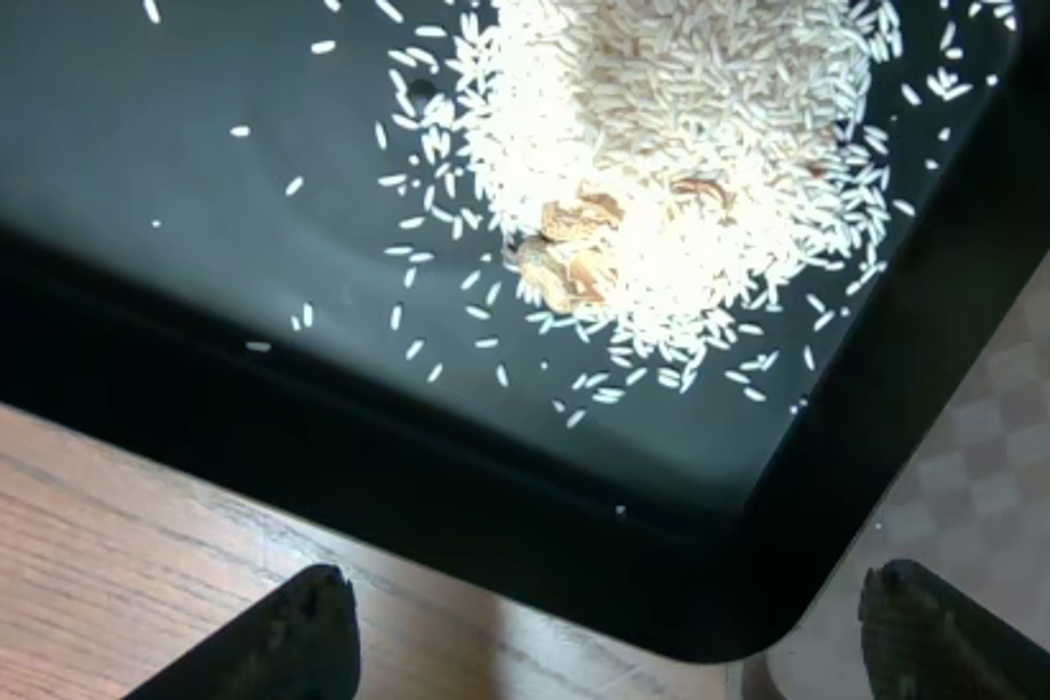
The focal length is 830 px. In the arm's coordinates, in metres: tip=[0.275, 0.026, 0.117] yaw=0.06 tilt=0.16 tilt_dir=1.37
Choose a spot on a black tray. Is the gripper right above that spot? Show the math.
Black tray: at (16, 134)
Going straight down, the gripper lands at: (582, 301)
Error right in the image ≈ -0.137 m
Error up in the image ≈ 0.042 m
Image right, in the arm's axes = (cos(yaw), sin(yaw)) = (cos(0.06), sin(0.06)) = (0.998, 0.060)
Image up, in the arm's axes = (-sin(yaw), cos(yaw)) = (-0.060, 0.998)
Move = error right * image right + error up * image up = -0.137 * (0.998, 0.060) + 0.042 * (-0.060, 0.998) = (-0.139, 0.034) m
Target = tip + move = (0.275, 0.026) + (-0.139, 0.034) = (0.136, 0.060) m
Length of the move = sqrt((-0.139)^2 + 0.034^2) = 0.143 m
Lined up (within 0.02 m)? 0.143 >= 0.02, so no
